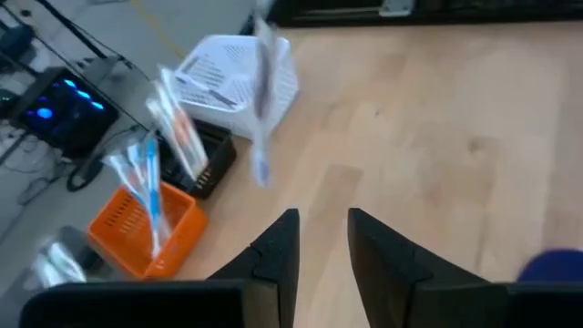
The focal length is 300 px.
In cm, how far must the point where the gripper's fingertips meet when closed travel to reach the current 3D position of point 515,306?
7.6

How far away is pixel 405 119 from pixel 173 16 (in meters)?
3.324

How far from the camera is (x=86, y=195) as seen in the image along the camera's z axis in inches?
77.12

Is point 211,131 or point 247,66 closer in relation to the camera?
point 211,131

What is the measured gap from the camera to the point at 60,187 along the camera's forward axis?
211.8cm

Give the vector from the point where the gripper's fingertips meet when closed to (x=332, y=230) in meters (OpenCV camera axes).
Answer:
(0.035, 0.057, 0.243)

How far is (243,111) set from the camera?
1.293 ft

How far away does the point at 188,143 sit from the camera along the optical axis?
443 mm

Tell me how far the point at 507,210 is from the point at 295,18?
19.70 inches

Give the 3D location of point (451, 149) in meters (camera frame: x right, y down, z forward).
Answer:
(0.190, -0.021, 0.353)

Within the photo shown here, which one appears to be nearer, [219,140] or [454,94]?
[454,94]

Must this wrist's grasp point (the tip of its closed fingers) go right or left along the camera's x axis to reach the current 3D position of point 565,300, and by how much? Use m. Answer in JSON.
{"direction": "right", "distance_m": 0.023}

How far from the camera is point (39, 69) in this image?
8.269ft

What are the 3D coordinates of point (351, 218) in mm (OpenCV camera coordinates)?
(19, 17, 99)

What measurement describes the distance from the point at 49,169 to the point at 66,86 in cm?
70.2

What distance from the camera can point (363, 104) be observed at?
0.436 metres

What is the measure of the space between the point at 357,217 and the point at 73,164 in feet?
8.895

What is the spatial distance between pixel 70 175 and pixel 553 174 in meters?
2.669

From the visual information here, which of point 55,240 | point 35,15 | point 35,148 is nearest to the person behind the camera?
point 55,240

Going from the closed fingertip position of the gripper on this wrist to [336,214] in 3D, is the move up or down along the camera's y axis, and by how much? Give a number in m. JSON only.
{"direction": "down", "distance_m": 0.039}

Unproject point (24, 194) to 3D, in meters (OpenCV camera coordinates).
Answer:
(-2.067, 0.211, 2.236)

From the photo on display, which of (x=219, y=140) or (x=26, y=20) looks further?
(x=26, y=20)

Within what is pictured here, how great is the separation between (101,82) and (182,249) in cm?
292.0

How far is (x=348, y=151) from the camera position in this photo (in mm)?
403

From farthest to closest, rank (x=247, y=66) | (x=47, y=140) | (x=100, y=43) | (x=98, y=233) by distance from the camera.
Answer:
(x=100, y=43), (x=47, y=140), (x=247, y=66), (x=98, y=233)

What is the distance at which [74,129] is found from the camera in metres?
2.161

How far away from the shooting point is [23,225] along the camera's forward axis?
2039 mm
